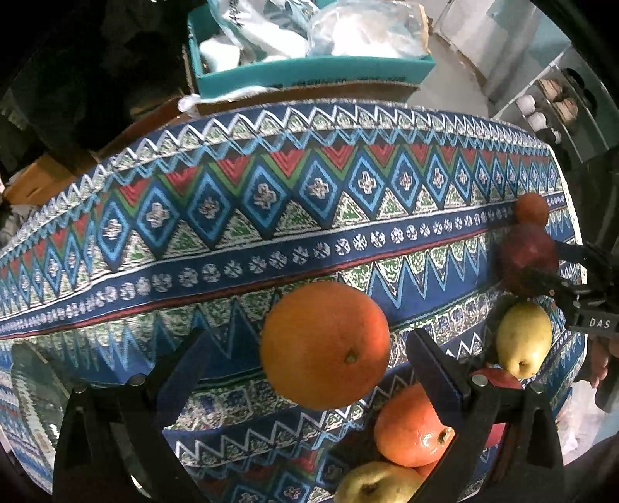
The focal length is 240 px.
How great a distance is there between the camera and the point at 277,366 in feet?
0.321

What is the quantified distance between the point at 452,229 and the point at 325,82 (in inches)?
9.28

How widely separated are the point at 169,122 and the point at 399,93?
0.468 metres

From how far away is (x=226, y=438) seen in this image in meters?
0.111

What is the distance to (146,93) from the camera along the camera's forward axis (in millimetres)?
391

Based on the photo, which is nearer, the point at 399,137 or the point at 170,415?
the point at 170,415

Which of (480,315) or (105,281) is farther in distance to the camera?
(480,315)

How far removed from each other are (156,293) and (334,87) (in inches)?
12.08

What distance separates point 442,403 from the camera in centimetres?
6.9

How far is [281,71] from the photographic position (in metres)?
0.206

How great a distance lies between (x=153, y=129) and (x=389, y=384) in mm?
631

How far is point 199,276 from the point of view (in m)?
0.128

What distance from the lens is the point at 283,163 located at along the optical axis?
0.147m

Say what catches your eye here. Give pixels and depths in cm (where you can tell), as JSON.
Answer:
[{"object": "large orange", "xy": [325, 344], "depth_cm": 9.5}, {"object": "pear", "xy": [524, 339]}]

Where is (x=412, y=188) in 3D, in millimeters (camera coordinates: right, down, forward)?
(83, -57, 168)

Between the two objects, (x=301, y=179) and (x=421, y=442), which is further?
(x=301, y=179)

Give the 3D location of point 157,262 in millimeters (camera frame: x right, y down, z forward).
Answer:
(-90, 1, 121)

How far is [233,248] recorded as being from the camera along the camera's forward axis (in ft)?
0.453
